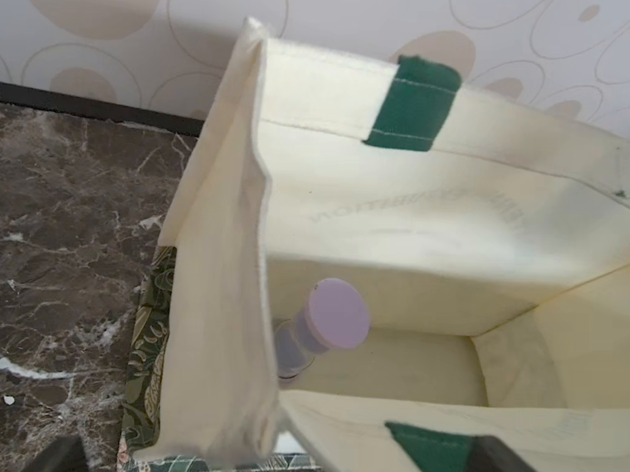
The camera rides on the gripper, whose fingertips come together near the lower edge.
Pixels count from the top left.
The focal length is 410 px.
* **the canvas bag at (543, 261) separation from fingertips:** 0.290 m
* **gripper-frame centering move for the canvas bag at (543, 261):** 0.199 m right, then 0.070 m down
